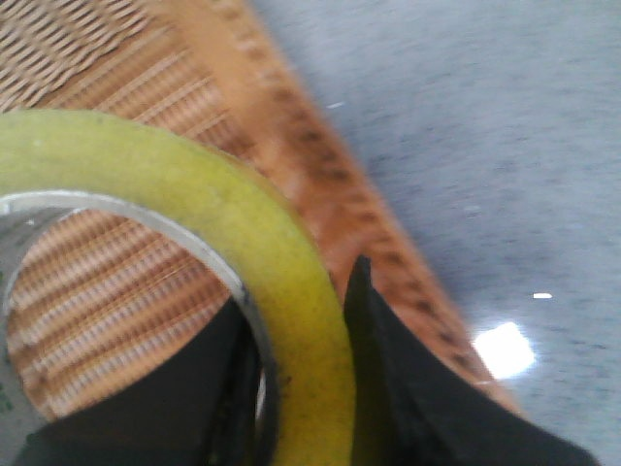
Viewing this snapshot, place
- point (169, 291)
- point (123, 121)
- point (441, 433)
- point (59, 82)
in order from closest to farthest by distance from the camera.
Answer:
1. point (441, 433)
2. point (123, 121)
3. point (169, 291)
4. point (59, 82)

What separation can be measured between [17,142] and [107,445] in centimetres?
6.0

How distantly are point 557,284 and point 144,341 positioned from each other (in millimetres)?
222

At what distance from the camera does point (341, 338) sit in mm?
100

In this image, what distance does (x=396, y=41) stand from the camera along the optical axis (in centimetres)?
28.0

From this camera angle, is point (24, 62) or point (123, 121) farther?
point (24, 62)

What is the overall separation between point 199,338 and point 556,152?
232 mm

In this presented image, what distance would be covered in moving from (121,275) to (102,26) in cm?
14.1

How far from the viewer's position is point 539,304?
9.72 inches

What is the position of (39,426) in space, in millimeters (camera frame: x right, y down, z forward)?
(-85, 67, 149)

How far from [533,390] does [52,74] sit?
31.5cm

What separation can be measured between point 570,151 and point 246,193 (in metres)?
0.222

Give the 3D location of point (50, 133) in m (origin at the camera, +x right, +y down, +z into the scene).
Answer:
(-0.048, -0.014, 0.089)

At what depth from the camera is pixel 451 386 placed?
7.7cm

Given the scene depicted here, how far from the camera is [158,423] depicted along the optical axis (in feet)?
0.200

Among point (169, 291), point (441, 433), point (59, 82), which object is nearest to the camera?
point (441, 433)

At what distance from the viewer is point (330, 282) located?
0.333 ft

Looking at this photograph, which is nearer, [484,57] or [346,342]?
[346,342]

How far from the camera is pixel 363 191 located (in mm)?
204

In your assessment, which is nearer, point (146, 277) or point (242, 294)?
point (242, 294)

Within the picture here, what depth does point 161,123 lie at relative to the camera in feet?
0.926

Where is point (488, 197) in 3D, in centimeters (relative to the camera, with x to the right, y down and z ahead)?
(9.6, -0.8, 25.9)

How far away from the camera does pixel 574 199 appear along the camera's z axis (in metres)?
0.251
